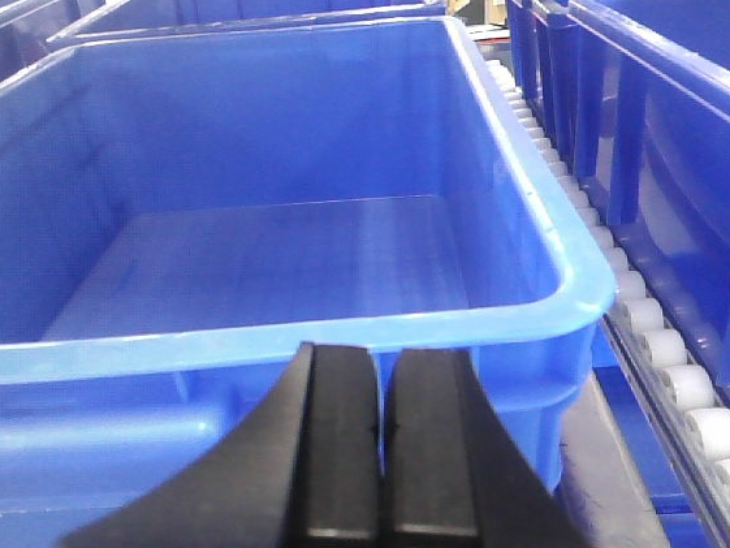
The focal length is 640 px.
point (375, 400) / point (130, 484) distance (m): 0.13
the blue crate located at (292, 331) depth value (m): 0.18
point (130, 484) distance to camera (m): 0.20
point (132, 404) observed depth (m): 0.18
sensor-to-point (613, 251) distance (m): 0.54
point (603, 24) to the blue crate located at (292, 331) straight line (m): 0.41
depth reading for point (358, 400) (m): 0.10
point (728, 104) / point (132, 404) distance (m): 0.30
